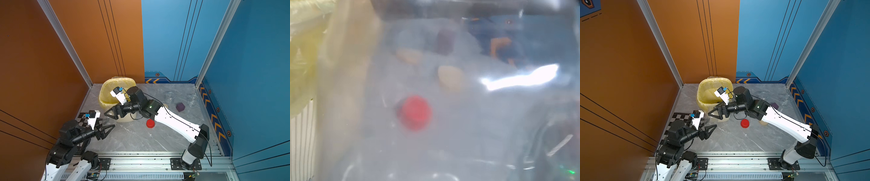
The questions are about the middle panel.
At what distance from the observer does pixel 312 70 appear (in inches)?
4.86

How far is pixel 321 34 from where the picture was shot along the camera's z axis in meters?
0.121

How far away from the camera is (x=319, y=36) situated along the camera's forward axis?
0.392 feet

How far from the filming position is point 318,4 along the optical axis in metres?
0.120

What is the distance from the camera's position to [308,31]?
11.4cm
